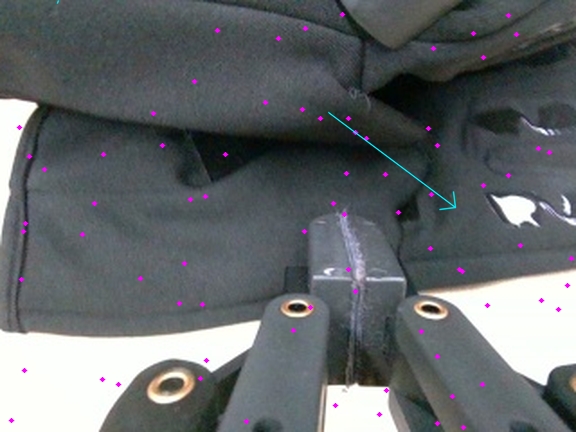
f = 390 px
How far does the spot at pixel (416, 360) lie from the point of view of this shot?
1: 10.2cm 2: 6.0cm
2
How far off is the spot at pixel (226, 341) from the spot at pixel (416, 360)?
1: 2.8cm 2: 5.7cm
2
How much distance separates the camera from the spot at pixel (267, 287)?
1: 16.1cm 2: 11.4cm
2
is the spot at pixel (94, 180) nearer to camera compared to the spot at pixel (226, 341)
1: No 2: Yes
1
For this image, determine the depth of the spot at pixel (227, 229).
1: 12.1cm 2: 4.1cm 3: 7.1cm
1
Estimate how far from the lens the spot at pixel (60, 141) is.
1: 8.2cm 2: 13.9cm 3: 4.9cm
2
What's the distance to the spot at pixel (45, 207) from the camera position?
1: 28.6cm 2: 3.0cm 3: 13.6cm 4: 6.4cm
3
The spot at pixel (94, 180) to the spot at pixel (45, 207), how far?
1.8cm
